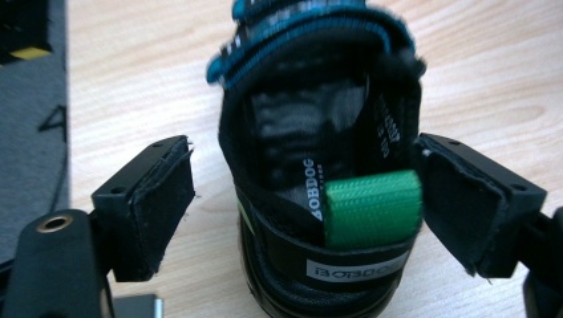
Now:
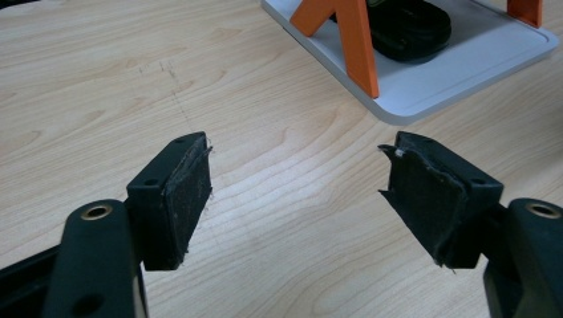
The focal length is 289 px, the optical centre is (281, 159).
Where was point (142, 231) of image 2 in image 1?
on the gripper
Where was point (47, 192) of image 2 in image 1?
[123, 20]
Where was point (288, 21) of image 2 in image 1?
out of view
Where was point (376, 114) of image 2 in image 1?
out of view
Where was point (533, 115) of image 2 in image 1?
out of view
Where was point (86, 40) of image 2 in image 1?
out of view
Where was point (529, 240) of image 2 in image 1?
on the gripper
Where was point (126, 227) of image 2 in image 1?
on the gripper
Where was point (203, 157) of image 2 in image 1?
on the gripper
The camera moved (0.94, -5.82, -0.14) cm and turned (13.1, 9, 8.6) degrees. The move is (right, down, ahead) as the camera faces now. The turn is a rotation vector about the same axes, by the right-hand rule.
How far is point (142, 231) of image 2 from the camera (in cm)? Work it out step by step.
Same point in image 1: it moves with the camera, so can't triangulate
Estimated depth ≈ 7.4 cm
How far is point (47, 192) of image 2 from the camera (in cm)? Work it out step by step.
Same point in image 1: (123, 20)
Lens distortion: small
With the camera's turn undone = (123, 20) rotated by (-13.1, -9, -8.6) degrees = (57, 113)
Disparity in y = 113 - 192 = -79 px
Pixels from centre = 113 - 159 = -46 px
Depth = (focal length * move down - pixels from centre * move ahead) / disparity = (289 * (-5.82) - (-46) * (-0.14)) / (-79) = (-1681.98 - 6.44) / (-79) = -1688.42 / (-79) = 21.4 cm
